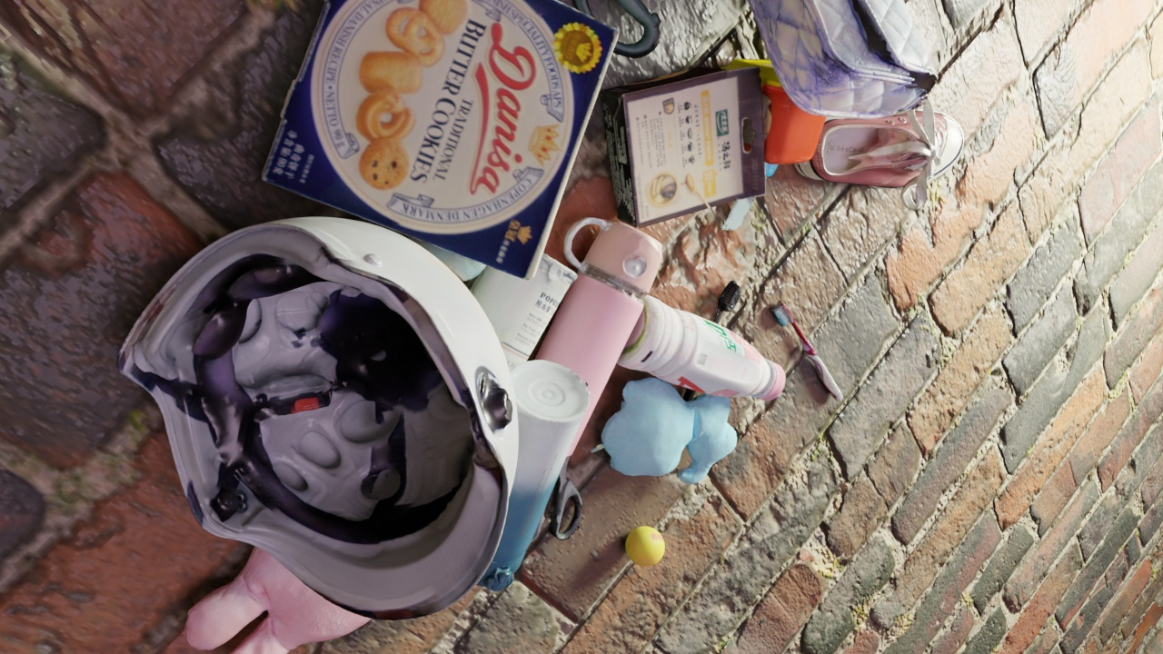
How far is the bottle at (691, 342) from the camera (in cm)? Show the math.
Opposite edges: (633, 330), (781, 391)
Physical span parallel to the image plane ≈ 15.1 cm
Span in the image = √((781 − 633)² + (391 − 330)²) = 160 px
Focal length ≈ 830 px
Depth = focal length × physical span ÷ span in the image = 830 × 15.1 ÷ 160 = 78.3 cm
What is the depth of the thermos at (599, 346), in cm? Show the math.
Opposite edges: (654, 238), (568, 454)
Physical span parallel to the image plane ≈ 19.7 cm
Span in the image = √((654 − 568)² + (454 − 238)²) = 232 px
Depth = focal length × physical span ÷ span in the image = 830 × 19.7 ÷ 232 = 70.5 cm
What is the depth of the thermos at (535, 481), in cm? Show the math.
Opposite edges: (537, 359), (503, 589)
Physical span parallel to the image plane ≈ 18.6 cm
Span in the image = √((537 − 503)² + (589 − 359)²) = 232 px
Depth = focal length × physical span ÷ span in the image = 830 × 18.6 ÷ 232 = 66.5 cm
